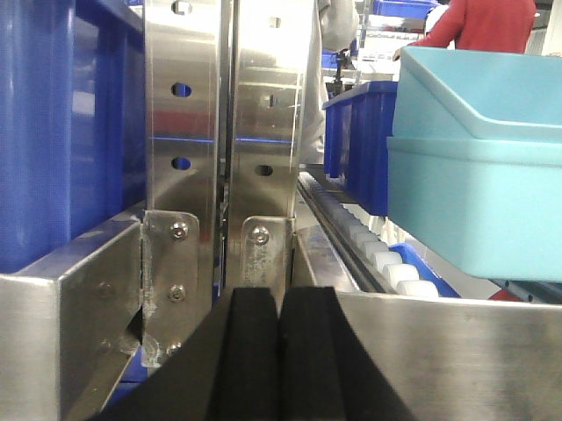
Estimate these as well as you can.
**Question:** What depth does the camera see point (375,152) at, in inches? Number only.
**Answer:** 20.5

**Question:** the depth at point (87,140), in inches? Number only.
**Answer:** 11.8

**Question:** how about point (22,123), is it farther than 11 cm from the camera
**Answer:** yep

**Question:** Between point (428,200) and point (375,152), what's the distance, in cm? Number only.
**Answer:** 15.1

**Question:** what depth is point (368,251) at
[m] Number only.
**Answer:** 0.421

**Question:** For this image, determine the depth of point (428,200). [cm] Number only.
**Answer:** 38.1

